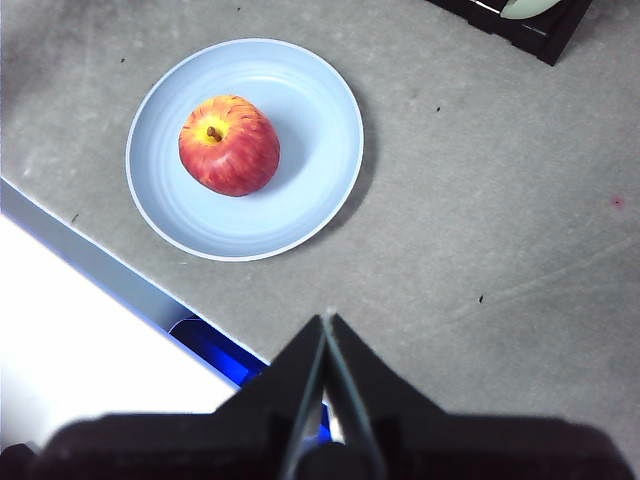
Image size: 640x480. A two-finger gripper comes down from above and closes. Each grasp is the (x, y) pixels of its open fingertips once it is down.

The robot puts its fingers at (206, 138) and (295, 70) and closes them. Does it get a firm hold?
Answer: No

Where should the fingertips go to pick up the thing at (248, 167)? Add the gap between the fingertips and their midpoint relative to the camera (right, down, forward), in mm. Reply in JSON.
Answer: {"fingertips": [[185, 185], [278, 117]], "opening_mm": 90, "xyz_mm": [-75, -68, 354]}

